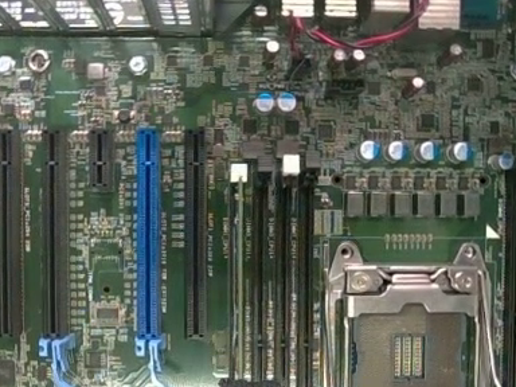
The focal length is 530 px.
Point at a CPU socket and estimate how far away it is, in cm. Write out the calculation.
Location: (414, 379)
Edges: (328, 353), (492, 353)
Apparent size = 492 - 328 = 164 px
Physical size ≈ 7.4 cm
Distance from the camera = focal length · physical size / apparent size = 530 · 7.4 / 164 = 23.9 cm
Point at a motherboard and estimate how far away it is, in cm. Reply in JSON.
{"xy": [143, 222], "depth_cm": 22.4}
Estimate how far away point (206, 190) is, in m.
0.23
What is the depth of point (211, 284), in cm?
23.4
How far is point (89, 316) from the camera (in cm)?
23.4
